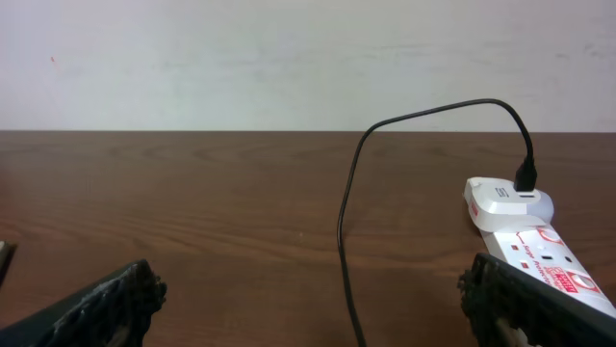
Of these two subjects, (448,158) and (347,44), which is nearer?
(448,158)

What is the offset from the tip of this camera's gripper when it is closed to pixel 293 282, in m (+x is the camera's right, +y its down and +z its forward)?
(-0.012, 0.075, 0.214)

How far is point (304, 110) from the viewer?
0.615 metres

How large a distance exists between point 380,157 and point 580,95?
351 millimetres

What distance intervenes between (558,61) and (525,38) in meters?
0.068

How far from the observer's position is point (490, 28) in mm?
493

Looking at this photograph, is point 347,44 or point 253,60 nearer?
point 347,44

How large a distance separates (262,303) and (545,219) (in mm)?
280

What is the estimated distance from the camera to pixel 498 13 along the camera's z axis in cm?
48.1

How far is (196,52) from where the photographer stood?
0.594 meters

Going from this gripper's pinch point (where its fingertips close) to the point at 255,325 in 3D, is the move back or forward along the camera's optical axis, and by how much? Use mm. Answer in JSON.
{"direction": "forward", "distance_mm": 179}

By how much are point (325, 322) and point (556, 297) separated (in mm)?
231

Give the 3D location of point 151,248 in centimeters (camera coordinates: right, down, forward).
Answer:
(-18.5, 9.2, 37.4)

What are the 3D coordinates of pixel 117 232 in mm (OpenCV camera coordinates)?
(-244, 80, 404)

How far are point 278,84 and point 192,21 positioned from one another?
0.631 ft

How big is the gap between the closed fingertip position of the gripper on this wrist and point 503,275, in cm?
5.4

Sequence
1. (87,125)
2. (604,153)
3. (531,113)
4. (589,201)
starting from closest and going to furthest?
1. (589,201)
2. (604,153)
3. (531,113)
4. (87,125)

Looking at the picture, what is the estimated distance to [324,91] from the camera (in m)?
0.589

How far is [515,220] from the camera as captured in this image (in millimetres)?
300

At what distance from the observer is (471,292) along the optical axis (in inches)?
3.62

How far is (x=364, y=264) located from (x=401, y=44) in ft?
1.274

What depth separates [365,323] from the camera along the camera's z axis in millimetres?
264

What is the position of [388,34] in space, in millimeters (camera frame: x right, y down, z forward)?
(140, -231, 523)

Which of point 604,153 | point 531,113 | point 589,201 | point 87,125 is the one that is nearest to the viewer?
point 589,201

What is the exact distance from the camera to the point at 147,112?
2.239 feet

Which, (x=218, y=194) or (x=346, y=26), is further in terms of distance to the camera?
(x=346, y=26)

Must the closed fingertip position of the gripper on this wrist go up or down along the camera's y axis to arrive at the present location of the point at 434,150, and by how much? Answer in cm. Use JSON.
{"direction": "up", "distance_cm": 6.9}
